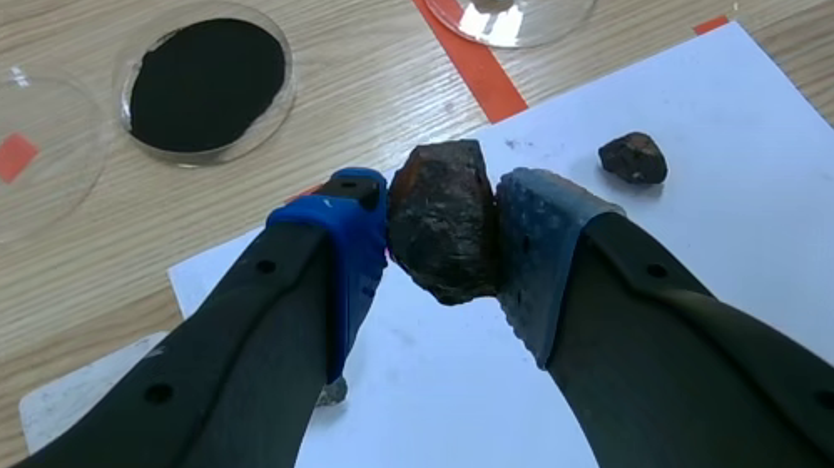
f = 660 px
The width of the dark brown mineral near (445, 198) is 23 mm.
Based on the photo, the length of the dark brown mineral near (445, 198) is estimated at 34 mm.
Seen from the camera, of the dark brown mineral near (445, 198) and the smaller dark mineral near (630, 156) the further one is the smaller dark mineral.
